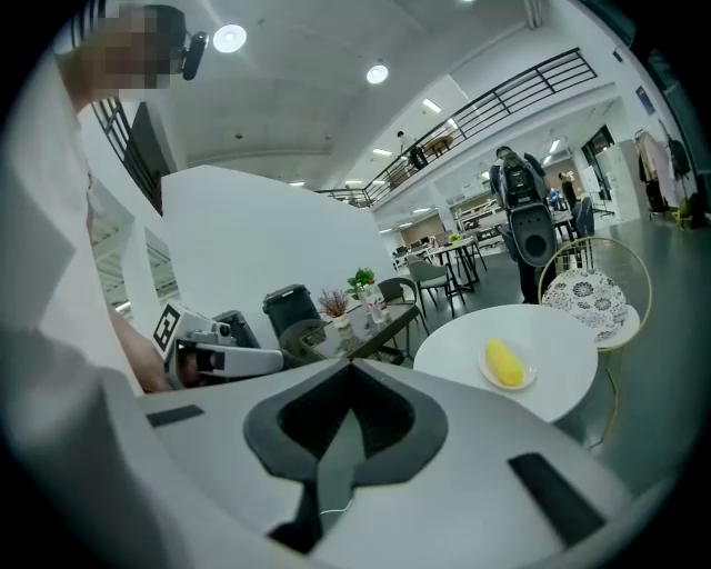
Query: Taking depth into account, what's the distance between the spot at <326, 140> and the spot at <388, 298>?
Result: Around 20.9 ft, point to point.
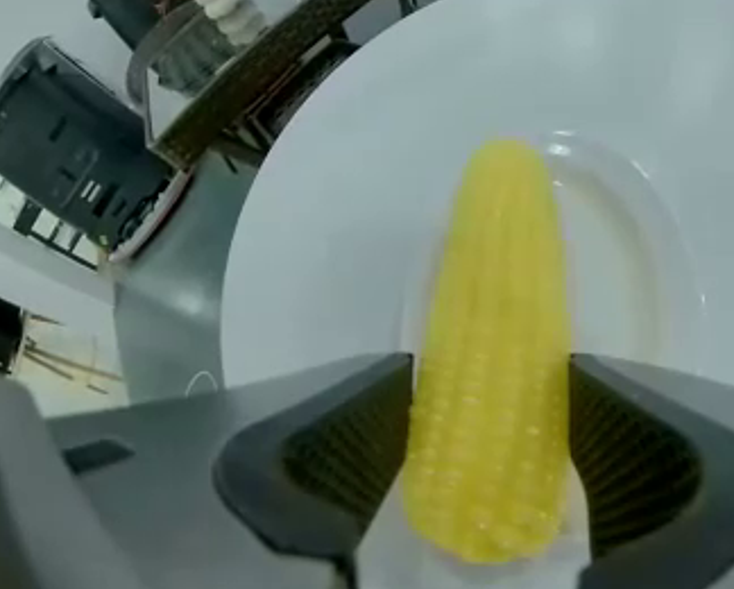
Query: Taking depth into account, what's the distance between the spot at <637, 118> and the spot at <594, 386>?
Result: Around 0.5 ft, point to point.
